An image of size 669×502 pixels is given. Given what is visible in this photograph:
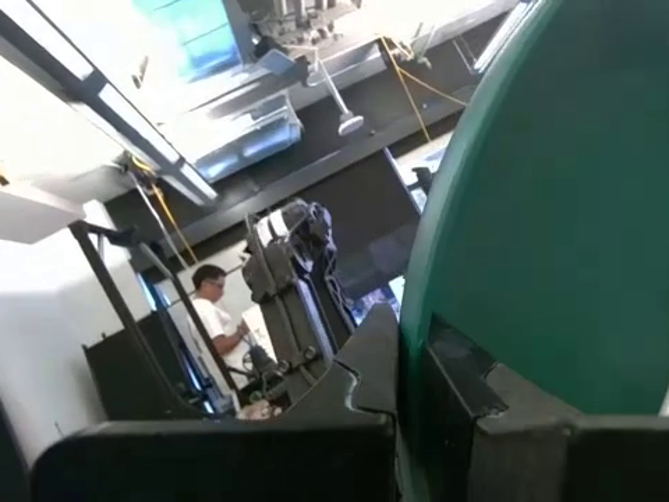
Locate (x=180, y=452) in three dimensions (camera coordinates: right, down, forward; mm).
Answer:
(-12, 15, 36)

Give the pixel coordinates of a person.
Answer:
(216, 328)

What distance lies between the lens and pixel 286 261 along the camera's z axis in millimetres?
376

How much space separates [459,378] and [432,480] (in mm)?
27

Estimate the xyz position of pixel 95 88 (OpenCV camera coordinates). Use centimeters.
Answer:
(-100.3, -68.7, 198.0)

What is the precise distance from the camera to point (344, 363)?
0.246ft

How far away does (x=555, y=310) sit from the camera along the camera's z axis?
134mm

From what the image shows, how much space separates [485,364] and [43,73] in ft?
6.980

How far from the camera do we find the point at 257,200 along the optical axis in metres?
4.052

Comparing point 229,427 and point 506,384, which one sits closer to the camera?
point 229,427

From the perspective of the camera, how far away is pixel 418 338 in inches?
3.37

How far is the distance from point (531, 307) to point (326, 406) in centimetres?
9.3

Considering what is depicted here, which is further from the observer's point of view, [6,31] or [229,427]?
[6,31]

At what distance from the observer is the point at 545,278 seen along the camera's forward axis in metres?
0.131

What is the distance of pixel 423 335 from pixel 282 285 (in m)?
0.290

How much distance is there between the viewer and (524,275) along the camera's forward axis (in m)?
0.128

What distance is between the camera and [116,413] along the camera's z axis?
138.19 inches

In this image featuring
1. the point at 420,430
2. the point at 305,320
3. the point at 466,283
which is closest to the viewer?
the point at 420,430
